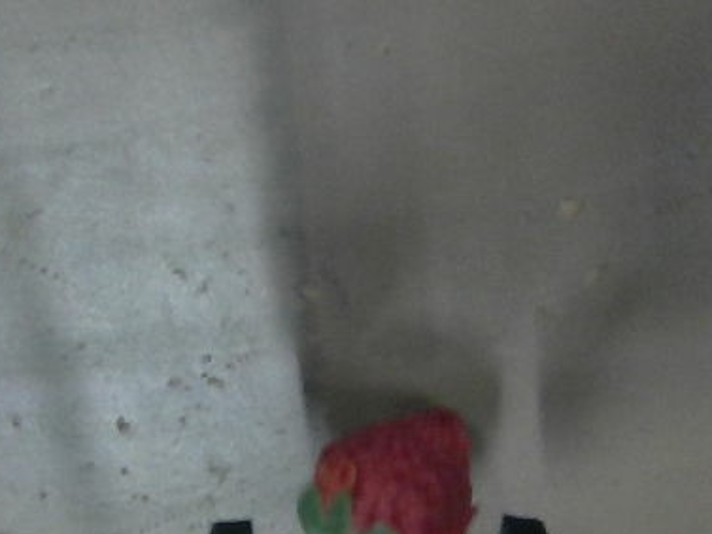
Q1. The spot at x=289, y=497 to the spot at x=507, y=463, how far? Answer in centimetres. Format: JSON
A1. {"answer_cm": 4.5}

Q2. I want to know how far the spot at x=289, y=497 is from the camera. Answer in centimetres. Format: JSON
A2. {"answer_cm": 18.2}

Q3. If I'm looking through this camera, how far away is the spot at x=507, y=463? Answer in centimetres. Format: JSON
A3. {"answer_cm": 18.0}

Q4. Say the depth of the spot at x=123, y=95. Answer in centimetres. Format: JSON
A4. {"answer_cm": 15.6}

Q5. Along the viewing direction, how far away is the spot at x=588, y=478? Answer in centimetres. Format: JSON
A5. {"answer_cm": 18.1}

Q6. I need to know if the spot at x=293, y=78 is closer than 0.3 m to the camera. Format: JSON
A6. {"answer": true}

